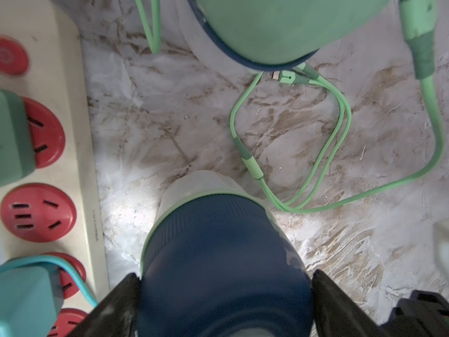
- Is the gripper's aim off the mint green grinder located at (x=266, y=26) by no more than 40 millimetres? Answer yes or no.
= No.
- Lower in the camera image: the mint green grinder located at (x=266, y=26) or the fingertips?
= The fingertips.
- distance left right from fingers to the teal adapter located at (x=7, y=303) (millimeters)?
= 101 to the left
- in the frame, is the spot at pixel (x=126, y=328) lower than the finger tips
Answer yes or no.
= Yes.
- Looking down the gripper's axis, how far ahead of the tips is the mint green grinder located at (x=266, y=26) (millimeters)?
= 19
